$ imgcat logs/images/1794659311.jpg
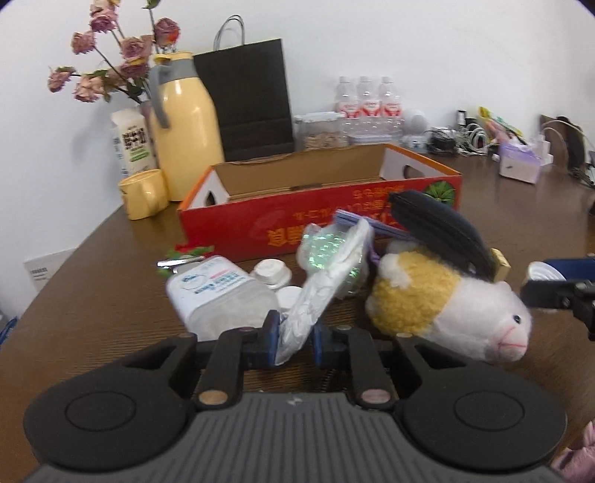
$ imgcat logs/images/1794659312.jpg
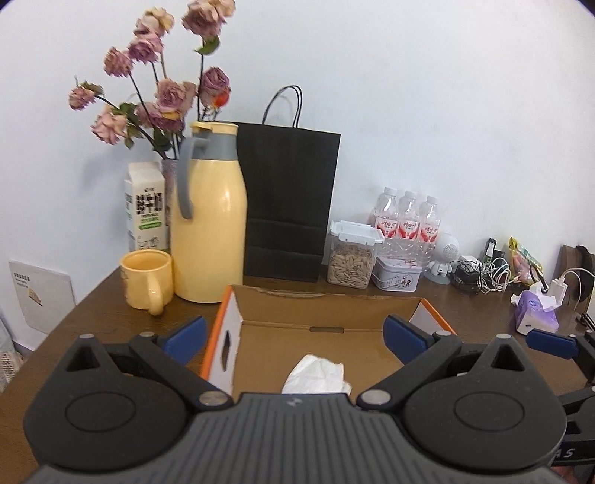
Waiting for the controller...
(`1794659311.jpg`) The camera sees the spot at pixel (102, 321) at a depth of 9.1in.
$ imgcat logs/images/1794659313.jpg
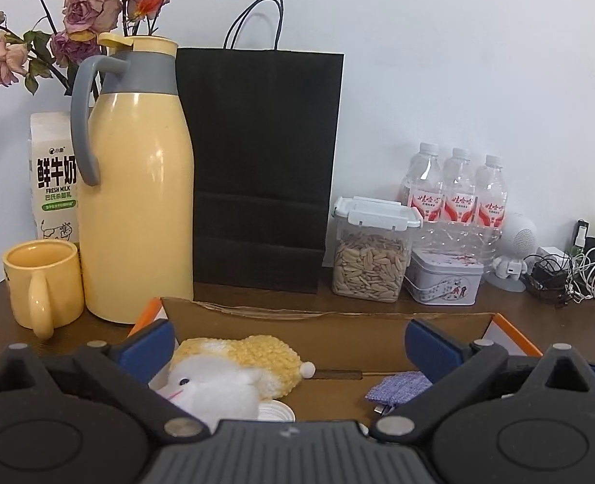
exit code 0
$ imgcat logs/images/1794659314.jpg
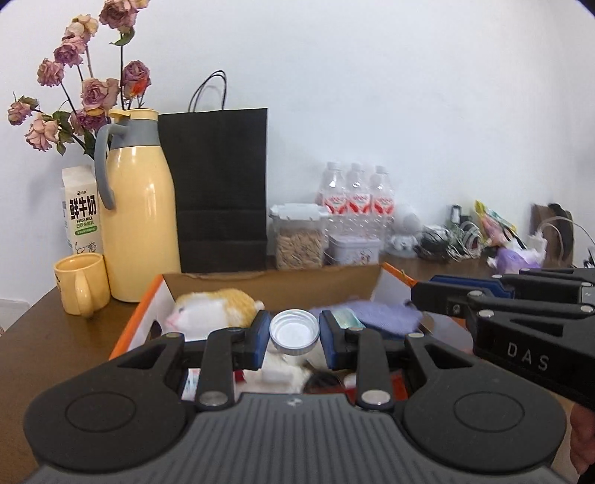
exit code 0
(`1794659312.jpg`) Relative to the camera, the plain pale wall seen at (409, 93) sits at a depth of 23.3in.
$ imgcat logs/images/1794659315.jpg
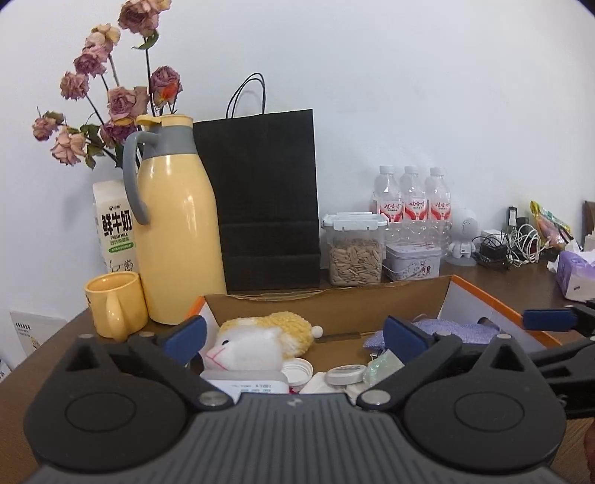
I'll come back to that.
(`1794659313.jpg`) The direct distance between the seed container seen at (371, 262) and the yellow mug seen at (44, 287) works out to 15.5in.
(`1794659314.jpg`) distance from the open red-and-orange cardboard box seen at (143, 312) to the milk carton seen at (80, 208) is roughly 13.2in
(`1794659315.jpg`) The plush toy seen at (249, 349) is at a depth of 7.7in.
